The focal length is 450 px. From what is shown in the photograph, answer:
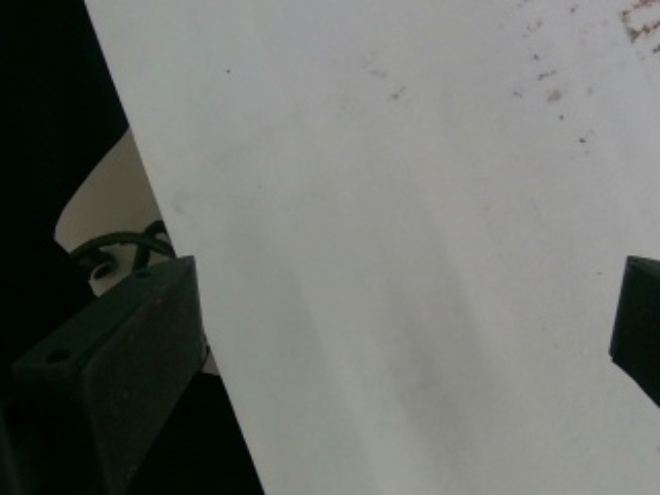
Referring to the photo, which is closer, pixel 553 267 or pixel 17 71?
pixel 553 267

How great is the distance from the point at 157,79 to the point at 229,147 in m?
0.050

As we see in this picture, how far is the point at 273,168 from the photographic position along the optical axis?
0.209 m

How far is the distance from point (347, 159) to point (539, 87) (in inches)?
3.55

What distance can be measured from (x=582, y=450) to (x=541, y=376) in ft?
0.116

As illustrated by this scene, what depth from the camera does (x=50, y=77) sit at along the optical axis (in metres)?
0.371

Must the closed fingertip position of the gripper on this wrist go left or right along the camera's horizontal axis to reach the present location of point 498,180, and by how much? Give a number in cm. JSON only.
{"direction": "right", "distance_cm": 5.6}

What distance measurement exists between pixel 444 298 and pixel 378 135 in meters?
0.079

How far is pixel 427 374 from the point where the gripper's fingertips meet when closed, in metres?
0.098

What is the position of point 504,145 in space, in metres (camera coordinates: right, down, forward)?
(0.077, -0.045, 0.192)

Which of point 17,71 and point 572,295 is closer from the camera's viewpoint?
point 572,295

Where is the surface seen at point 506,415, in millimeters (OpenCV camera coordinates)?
(76, 73, 187)

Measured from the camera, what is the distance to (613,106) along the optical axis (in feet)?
0.605

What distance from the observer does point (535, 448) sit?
0.185 m

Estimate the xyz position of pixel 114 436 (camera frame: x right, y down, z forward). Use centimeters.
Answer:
(-3.1, 2.7, 6.6)

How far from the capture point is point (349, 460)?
7.76 inches

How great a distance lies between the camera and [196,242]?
0.700 ft

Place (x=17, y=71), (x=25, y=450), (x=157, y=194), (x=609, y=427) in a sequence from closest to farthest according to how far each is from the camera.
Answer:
(x=25, y=450) < (x=609, y=427) < (x=157, y=194) < (x=17, y=71)

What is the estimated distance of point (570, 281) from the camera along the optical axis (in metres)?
0.185

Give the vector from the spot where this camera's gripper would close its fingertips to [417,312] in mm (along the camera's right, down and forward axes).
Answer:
(21, 20, 84)

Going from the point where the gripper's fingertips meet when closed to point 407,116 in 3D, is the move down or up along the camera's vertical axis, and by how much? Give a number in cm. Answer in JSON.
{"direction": "up", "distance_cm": 6.7}

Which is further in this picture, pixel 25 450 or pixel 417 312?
pixel 417 312

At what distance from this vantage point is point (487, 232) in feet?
0.628

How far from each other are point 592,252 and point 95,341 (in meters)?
0.188

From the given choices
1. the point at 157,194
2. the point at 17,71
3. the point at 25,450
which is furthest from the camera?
the point at 17,71

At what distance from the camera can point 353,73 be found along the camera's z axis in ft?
0.670
